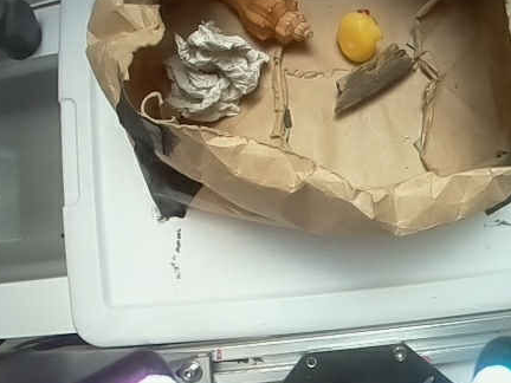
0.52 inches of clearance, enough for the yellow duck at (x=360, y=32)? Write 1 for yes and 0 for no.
0

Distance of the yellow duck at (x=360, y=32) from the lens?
262 millimeters

